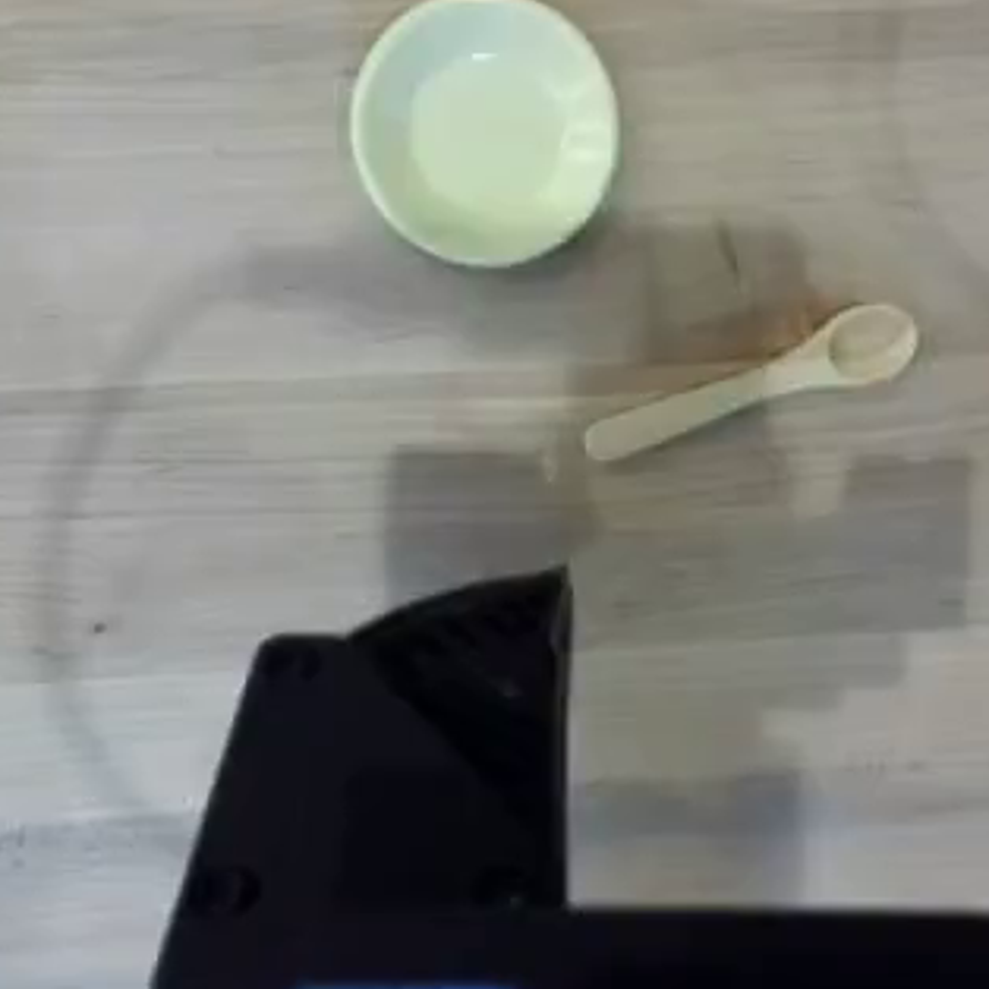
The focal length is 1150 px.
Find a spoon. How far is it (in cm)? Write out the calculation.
Position in the image: (855, 354)
Endpoints: (591, 426), (917, 329)
Span in the image = sqrt((917 - 591)**2 + (426 - 329)**2) = 340 px
Physical span ~ 10.9 cm
Distance from the camera = focal length * physical span / span in the image = 1150 * 10.9 / 340 = 36.9 cm
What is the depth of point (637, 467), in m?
0.370
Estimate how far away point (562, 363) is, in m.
0.365
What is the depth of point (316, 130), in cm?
35.1
